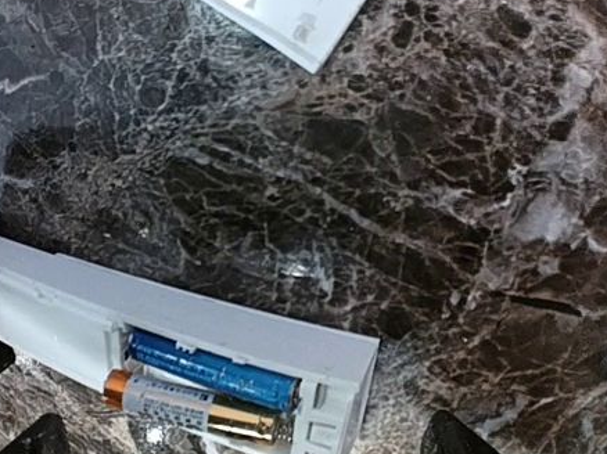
- nearer item, the point at (x=150, y=32) vs the point at (x=97, y=256): point at (x=150, y=32)
- range the point at (x=150, y=32) to the point at (x=162, y=276) (cm): 6.5
- the point at (x=441, y=33) z-depth (cm): 8.7
- range to the point at (x=570, y=294) (cm): 9.2
- the point at (x=33, y=368) distance to camera (cm): 16.3
- camera-nearest of the point at (x=162, y=276) and the point at (x=94, y=395): point at (x=162, y=276)
- Euclidean the point at (x=441, y=33)–the point at (x=97, y=256) (cm): 11.1
